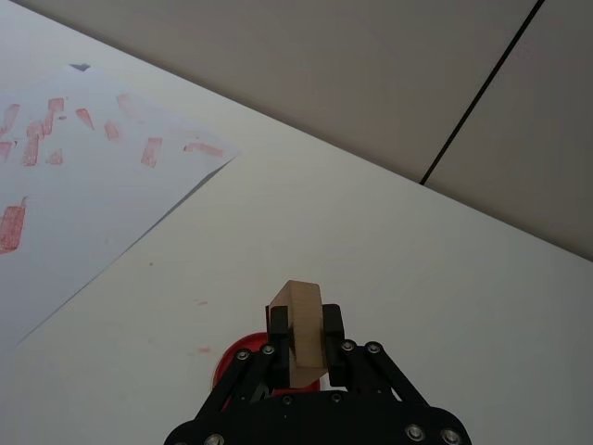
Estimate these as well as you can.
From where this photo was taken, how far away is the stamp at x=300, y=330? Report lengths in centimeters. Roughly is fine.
Looks like 16 centimeters.
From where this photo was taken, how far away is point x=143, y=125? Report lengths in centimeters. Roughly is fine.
Looks like 34 centimeters.
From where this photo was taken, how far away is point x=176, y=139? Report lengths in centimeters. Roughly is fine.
Looks like 34 centimeters.
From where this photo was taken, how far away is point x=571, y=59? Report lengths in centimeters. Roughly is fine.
Looks like 31 centimeters.
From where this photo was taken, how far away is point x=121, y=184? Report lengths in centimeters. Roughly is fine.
Looks like 29 centimeters.
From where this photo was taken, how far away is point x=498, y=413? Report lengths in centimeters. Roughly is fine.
Looks like 27 centimeters.
